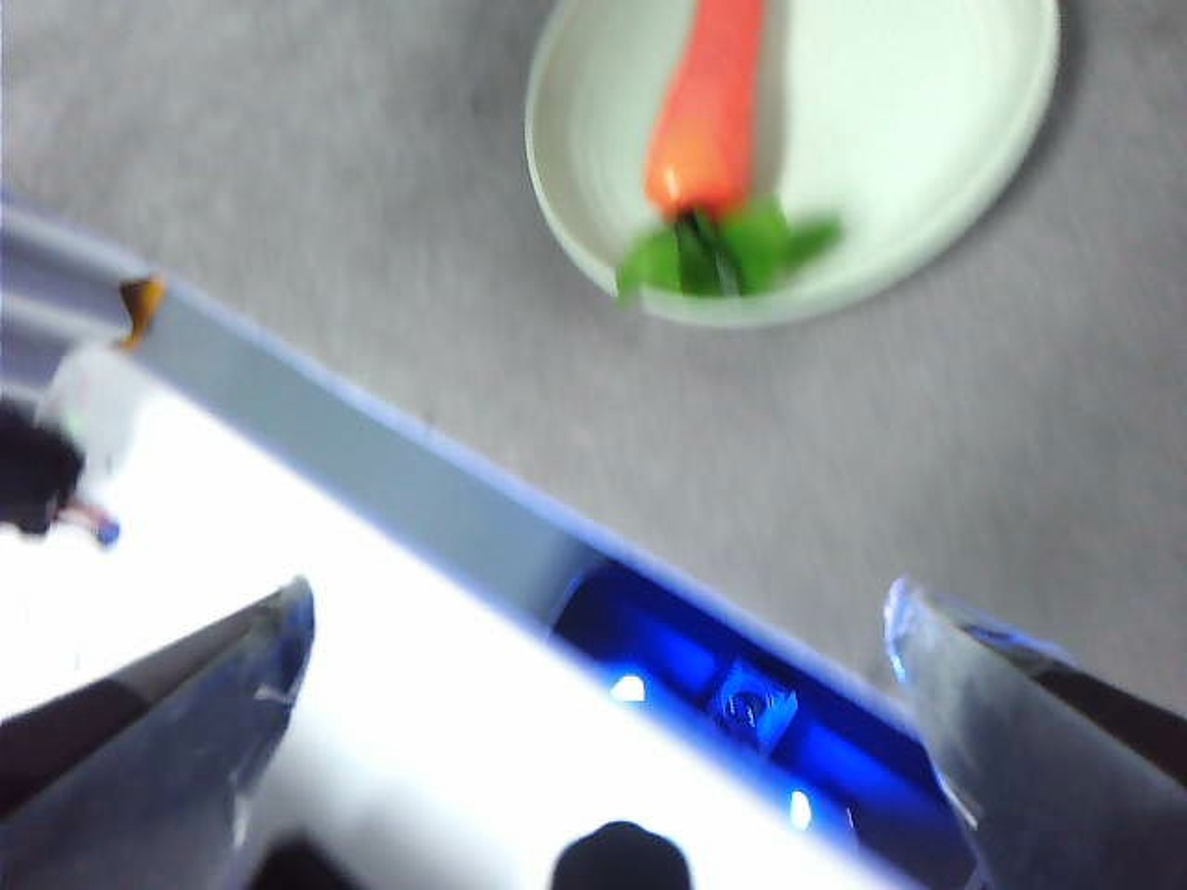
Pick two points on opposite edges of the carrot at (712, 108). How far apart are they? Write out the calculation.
True span ≈ 3.5 cm
Opposite edges: (664, 105), (754, 112)
Span in the image = sqrt((754 - 664)^2 + (112 - 105)^2) = 90 px
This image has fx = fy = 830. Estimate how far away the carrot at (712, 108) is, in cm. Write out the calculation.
Depth = focal length * true span / span in the image = 830 * 3.5 / 90 = 32.3 cm
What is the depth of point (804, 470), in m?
0.310
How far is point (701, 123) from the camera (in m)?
0.304
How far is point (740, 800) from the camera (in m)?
0.291
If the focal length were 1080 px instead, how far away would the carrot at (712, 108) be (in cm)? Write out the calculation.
Depth = focal length * true span / span in the image = 1080 * 3.5 / 90 = 42.0 cm
